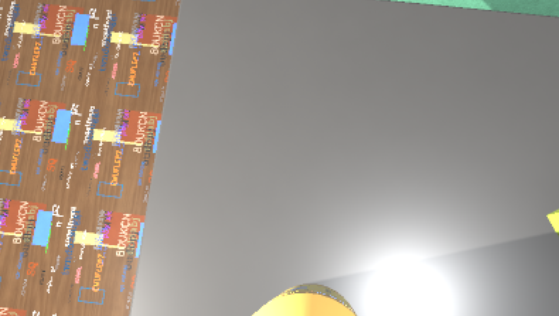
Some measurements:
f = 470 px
Does the camera see the surface at (296, 262) from a shorter distance than the surface at (75, 31)? Return a boolean.
True
How far does the surface at (198, 204) lie from the point of view of this shot, in cm? Number only.
33.8
From the surface at (75, 31), how far is the surface at (296, 262), in cm? Number only.
122.9
Would the surface at (179, 138) be farther from the viewpoint than the surface at (16, 21)? Return a boolean.
False
So how far away from us is the surface at (338, 159) in this picture, in cm? Number only.
33.5
